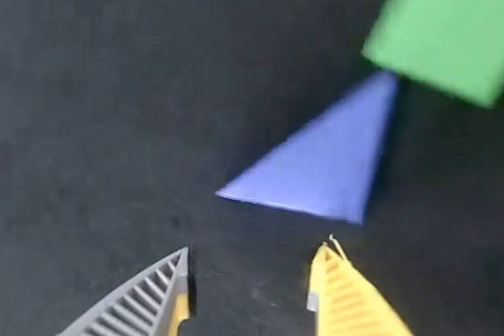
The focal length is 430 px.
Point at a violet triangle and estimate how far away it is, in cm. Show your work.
Position in the image: (321, 164)
Edges: (301, 128), (364, 212)
Span in pixels = sqrt((364 - 301)^2 + (212 - 128)^2) = 105 px
Physical span: about 3.5 cm
Distance from the camera = focal length * physical span / span in pixels = 430 * 3.5 / 105 = 14.3 cm
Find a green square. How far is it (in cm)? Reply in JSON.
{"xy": [450, 30], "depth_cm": 12.0}
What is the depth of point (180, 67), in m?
0.159
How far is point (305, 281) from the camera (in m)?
0.156
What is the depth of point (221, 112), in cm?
15.6
